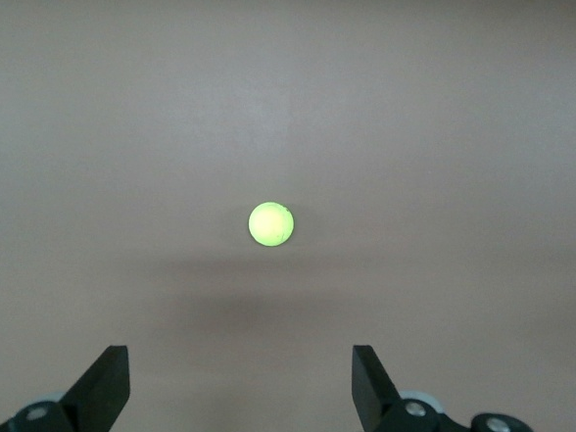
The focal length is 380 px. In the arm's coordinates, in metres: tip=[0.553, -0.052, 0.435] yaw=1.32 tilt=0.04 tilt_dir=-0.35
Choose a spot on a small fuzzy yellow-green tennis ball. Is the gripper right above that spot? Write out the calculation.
Small fuzzy yellow-green tennis ball: pixel (269, 218)
Where the gripper would land: (259, 216)
Offset right in the image ≈ 0.014 m
Offset up in the image ≈ -0.004 m
Image right, in the arm's axes = (cos(yaw), sin(yaw)) = (cos(1.32), sin(1.32)) = (0.248, 0.969)
Image up, in the arm's axes = (-sin(yaw), cos(yaw)) = (-0.969, 0.248)
Move = offset right * image right + offset up * image up = 0.014 * (0.248, 0.969) + (-0.004) * (-0.969, 0.248) = (0.007, 0.013) m
Goal = tip + move = (0.553, -0.052) + (0.007, 0.013) = (0.560, -0.039) m
Length of the move = sqrt(0.007^2 + 0.013^2) = 0.015 m
Lined up (within 0.02 m)? 0.015 < 0.02, so yes
